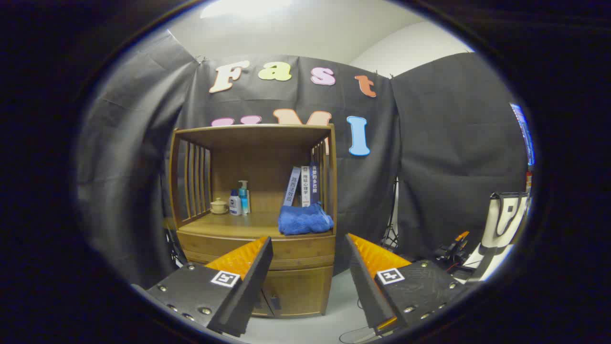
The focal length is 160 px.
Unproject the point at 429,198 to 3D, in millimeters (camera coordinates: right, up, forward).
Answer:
(825, -162, 835)

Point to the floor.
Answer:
(342, 299)

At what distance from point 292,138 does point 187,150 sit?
1.426 feet

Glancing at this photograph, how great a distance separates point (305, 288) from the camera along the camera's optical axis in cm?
46.1

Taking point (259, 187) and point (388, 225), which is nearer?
point (259, 187)

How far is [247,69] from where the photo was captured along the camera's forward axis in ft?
2.51

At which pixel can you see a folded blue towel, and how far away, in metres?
(304, 220), 0.457 metres

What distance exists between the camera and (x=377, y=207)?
1.04 m

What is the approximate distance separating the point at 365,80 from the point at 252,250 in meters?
1.44

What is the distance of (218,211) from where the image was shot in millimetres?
633

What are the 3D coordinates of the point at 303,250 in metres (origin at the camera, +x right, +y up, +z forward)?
(-0.019, -0.254, 0.437)

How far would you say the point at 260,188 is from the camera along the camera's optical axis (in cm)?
77.4

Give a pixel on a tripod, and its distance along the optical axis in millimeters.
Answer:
(390,224), 1170 millimeters

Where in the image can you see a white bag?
(505, 220)

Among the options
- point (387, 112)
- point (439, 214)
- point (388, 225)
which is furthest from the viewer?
point (388, 225)

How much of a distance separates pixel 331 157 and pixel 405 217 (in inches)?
38.80

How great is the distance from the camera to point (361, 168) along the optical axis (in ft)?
3.18

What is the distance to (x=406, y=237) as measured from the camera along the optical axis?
1.03 metres

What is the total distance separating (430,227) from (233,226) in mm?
1217

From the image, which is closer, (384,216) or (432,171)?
(432,171)

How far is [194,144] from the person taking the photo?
1.714ft

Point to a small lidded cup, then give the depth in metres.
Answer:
[219, 206], 0.634 metres

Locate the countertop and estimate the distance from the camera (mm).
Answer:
[224, 225], 499 mm
